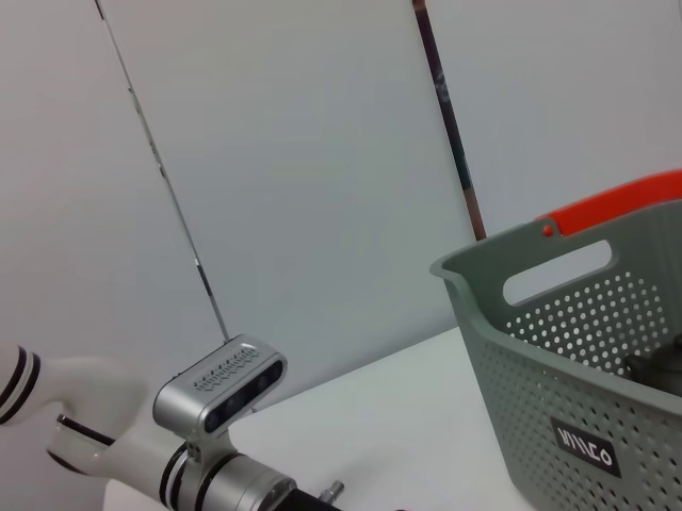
viewer distance to the surface at <166, 235>: 823 mm
the surface at <455, 235> distance to camera: 936 mm
lens-to-surface at <71, 105> distance: 776 mm
the surface at <21, 148> z distance from camera: 766 mm
the surface at <276, 415> depth estimate: 830 mm
the surface at <636, 495> observed depth: 340 mm
sensor-to-surface at <16, 310> distance: 784 mm
the surface at <166, 235>–the surface at <16, 310> distance: 195 mm
